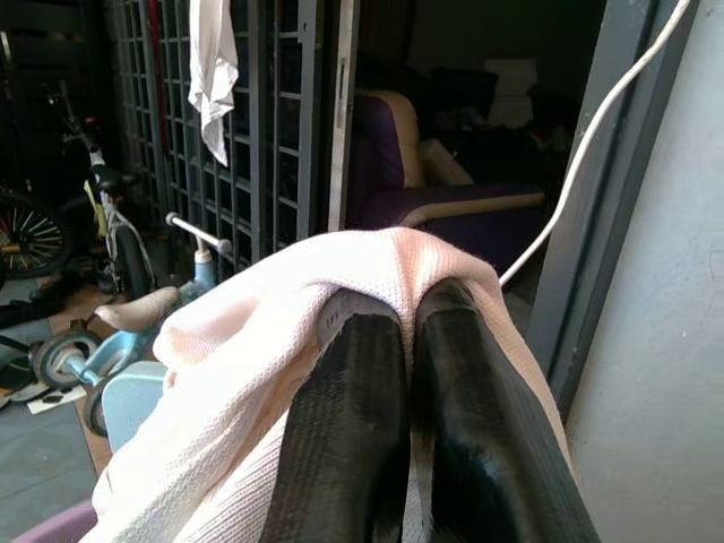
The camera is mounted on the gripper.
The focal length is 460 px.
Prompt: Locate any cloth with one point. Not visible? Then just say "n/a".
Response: column 243, row 372

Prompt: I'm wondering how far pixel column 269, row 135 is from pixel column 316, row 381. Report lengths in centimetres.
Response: About 122.0cm

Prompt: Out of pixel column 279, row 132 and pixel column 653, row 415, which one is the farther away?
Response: Pixel column 279, row 132

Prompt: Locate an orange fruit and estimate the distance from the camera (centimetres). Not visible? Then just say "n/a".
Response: n/a

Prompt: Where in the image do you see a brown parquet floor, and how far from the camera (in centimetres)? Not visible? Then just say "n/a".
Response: n/a

